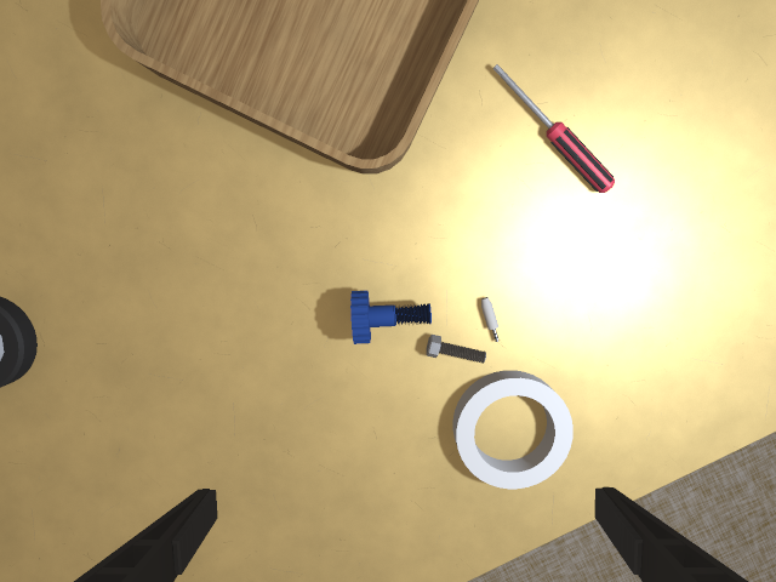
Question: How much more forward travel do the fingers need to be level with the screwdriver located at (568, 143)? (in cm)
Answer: Looks like 32.5 centimeters.

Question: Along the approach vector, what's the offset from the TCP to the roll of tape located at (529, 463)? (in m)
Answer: Looks like 0.331 meters.

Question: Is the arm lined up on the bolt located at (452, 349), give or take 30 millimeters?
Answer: No.

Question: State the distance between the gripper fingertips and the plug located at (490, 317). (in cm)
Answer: Close to 34.3 centimeters.

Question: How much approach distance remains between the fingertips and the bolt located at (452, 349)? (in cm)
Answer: Roughly 32.9 centimeters ahead of the tips.

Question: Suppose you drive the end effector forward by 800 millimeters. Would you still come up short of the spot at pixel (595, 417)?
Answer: No.

